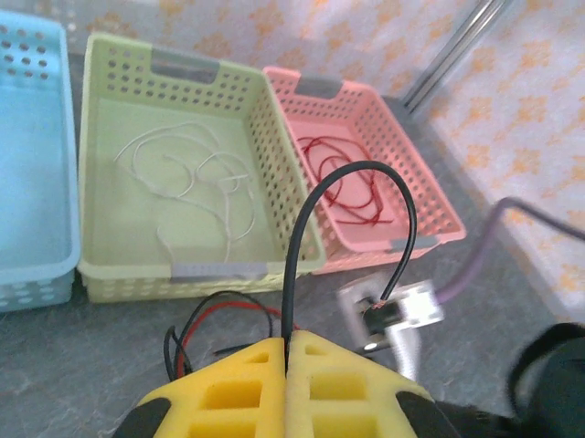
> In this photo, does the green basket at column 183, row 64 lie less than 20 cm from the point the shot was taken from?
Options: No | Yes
No
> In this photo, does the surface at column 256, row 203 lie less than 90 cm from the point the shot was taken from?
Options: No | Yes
Yes
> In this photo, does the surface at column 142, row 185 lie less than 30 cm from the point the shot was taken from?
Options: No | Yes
No
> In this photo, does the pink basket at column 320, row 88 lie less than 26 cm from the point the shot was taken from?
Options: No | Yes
No
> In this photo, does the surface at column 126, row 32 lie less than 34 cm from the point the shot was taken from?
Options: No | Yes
No
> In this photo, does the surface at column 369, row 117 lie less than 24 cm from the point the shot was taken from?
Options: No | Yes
No
